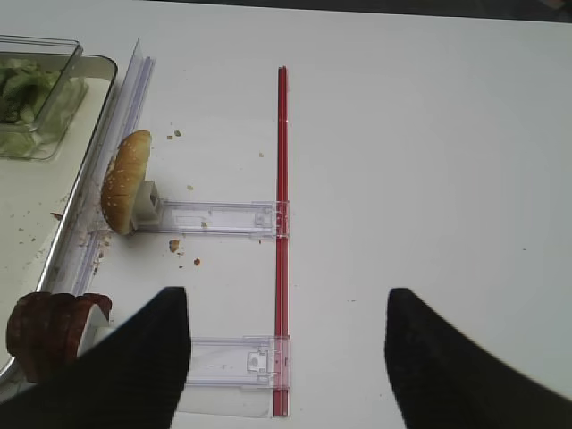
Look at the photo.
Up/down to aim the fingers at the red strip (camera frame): Down
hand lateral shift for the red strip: 0.005 m to the left
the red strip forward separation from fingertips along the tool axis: 0.188 m
